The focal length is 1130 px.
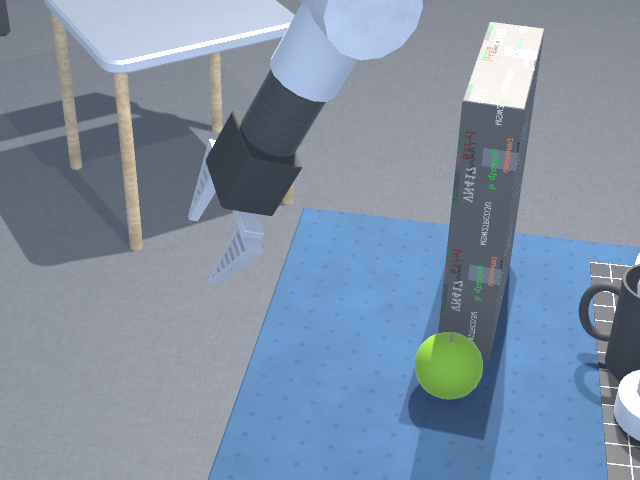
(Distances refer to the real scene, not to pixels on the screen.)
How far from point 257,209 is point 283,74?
0.345 ft

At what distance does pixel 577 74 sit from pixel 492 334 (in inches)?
86.01

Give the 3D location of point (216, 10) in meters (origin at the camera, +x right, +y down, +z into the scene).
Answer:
(-0.221, -0.490, 2.410)

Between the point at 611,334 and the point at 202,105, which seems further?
the point at 202,105

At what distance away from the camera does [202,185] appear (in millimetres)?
829

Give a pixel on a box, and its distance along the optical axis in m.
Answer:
[489, 181], 1.065 m

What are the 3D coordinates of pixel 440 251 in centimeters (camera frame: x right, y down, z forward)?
(14.4, 1.4, 134.8)

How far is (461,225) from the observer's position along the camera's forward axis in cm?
110.1

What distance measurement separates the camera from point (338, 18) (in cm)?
66.0

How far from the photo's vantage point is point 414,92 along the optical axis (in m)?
3.10

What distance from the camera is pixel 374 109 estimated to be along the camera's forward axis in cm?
301.5

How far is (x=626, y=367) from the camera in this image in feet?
3.79

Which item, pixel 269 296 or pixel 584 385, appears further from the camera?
pixel 269 296

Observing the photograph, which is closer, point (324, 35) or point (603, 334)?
point (324, 35)

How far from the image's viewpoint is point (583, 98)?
3.09 metres

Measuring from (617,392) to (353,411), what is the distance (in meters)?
0.26

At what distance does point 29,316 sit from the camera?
228.7 centimetres

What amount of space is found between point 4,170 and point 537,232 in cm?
127.8
